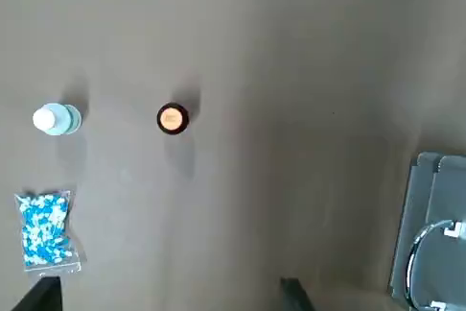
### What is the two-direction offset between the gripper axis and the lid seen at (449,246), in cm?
right: 30.2, down: 7.9

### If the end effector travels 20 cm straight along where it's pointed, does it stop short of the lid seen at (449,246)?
Yes

